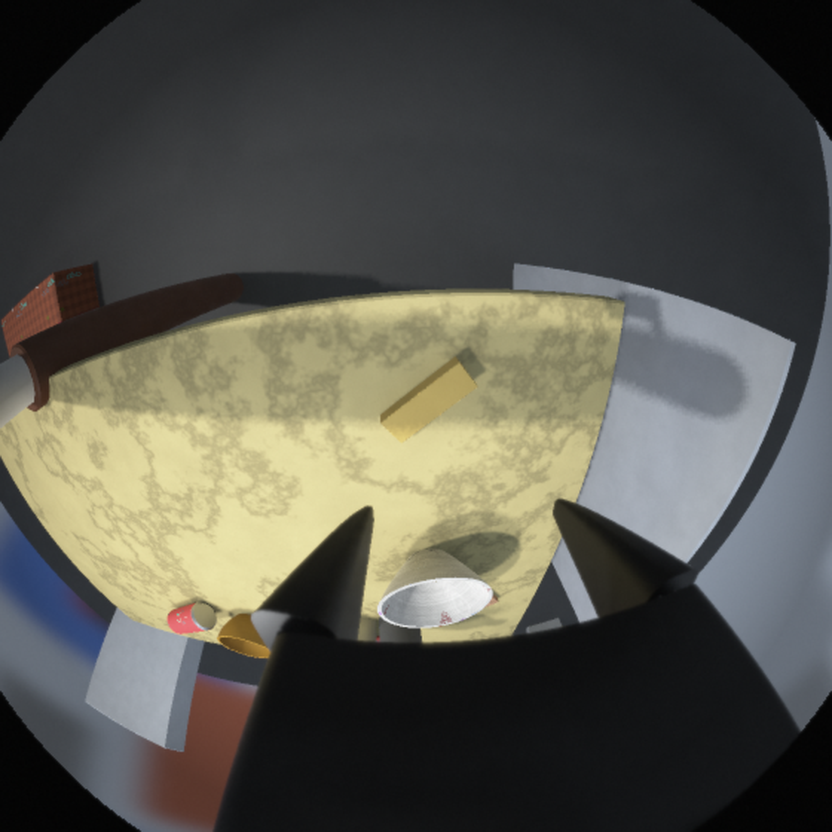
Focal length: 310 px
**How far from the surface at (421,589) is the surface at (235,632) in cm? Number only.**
32.1

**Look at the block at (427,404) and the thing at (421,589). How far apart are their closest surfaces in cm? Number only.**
13.5

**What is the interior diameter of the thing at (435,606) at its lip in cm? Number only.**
11.9

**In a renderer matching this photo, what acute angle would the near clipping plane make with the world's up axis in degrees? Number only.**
60

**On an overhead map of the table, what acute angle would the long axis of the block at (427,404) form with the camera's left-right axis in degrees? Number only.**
39

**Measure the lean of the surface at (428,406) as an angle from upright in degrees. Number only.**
90

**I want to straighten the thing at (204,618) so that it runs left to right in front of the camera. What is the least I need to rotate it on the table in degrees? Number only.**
32

